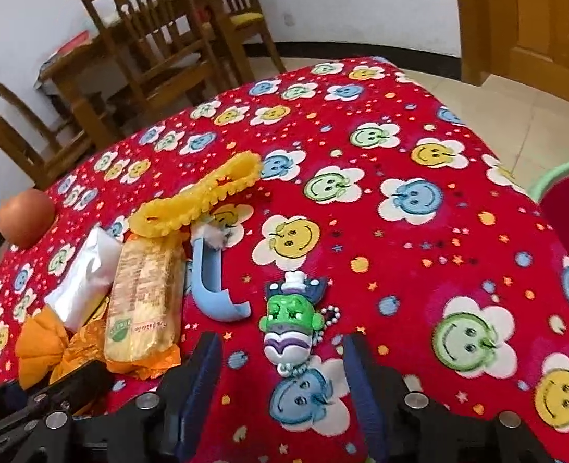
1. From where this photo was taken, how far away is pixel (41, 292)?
226 millimetres
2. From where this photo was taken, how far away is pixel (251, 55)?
2183 millimetres
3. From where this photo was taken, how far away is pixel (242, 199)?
213 millimetres
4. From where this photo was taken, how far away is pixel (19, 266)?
276 millimetres
